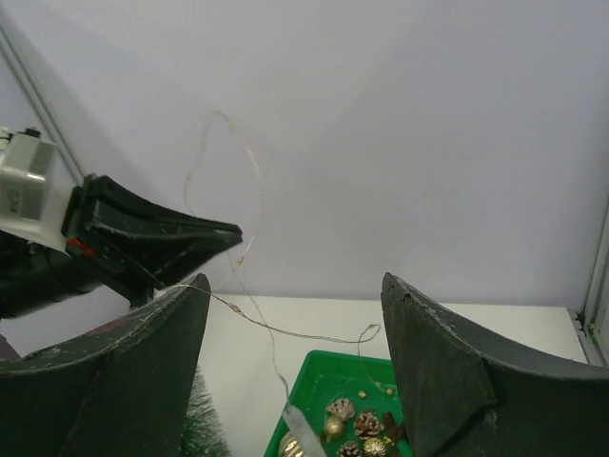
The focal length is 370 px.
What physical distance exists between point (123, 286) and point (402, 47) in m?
0.587

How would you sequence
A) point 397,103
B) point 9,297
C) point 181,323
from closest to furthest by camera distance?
point 181,323
point 9,297
point 397,103

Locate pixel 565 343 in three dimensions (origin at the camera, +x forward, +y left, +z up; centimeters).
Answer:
(72.4, -51.3, -21.9)

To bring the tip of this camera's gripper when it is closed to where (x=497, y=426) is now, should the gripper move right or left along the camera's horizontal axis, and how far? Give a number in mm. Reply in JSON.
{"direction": "right", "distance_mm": 37}

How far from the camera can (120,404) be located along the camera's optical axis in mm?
74

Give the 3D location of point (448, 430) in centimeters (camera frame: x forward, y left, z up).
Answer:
(8.3, -3.2, -4.5)

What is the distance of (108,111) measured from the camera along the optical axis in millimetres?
882

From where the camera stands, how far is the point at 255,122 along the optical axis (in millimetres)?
789

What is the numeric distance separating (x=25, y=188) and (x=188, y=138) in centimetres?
66.6

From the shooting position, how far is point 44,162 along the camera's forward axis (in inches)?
9.17

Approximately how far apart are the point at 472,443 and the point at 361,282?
0.874m

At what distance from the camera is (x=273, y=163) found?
82.8 centimetres

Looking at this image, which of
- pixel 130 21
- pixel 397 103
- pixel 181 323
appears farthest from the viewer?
pixel 130 21

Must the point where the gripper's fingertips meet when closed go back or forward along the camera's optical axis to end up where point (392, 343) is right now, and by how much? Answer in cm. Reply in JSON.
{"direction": "back", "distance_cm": 1.8}

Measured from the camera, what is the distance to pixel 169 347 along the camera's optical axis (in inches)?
4.03

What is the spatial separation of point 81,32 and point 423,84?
2.373ft

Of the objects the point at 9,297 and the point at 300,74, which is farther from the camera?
the point at 300,74

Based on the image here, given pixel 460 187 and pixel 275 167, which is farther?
pixel 275 167

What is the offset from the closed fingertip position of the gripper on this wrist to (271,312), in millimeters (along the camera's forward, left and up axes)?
(834, 82, -193)

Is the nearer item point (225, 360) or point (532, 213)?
point (532, 213)

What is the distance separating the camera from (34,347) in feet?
2.919

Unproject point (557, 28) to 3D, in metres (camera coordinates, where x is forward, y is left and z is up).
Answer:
(0.562, -0.385, 0.310)

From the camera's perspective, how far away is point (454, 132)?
685 millimetres

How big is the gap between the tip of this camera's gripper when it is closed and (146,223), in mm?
190

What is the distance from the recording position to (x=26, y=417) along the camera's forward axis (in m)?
0.052

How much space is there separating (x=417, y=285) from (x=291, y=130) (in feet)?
1.523

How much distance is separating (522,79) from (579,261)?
0.391 meters
